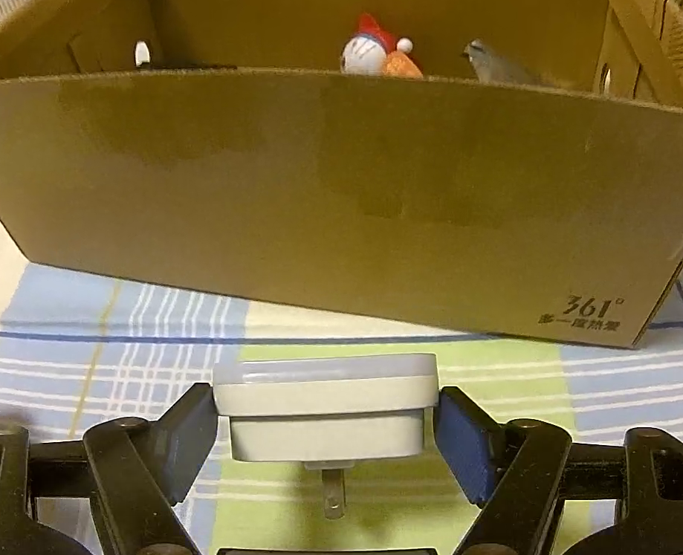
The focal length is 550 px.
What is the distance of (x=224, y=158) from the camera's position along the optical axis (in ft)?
0.635

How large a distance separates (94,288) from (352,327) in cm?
14.2

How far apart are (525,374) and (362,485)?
0.086 metres

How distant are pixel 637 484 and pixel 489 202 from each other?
0.127 meters

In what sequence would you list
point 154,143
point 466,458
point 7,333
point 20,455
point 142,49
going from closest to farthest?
point 20,455 < point 466,458 < point 154,143 < point 7,333 < point 142,49

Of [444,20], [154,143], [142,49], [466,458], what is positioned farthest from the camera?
[142,49]

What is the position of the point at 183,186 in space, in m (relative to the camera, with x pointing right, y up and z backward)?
(-0.062, 0.036, -0.211)

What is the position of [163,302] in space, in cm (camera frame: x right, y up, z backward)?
(-9.0, -1.3, -27.3)

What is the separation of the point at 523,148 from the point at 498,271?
2.40 inches

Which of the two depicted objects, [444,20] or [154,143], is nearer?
[154,143]

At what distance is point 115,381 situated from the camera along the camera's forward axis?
9.68 inches

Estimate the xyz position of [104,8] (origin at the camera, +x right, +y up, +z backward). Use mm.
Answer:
(-156, 178, -313)

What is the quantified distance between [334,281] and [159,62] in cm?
27.6

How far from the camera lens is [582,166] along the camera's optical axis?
16.1 cm

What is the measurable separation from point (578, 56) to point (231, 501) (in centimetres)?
34.0

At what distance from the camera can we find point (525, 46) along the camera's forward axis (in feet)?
1.113

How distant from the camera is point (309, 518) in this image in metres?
0.202

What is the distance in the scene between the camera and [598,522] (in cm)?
17.7

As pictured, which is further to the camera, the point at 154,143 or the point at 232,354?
the point at 232,354

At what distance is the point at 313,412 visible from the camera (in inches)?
5.10

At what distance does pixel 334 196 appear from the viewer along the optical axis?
0.648 feet

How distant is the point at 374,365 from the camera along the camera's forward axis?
0.432ft

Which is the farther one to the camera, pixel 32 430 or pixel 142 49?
pixel 142 49
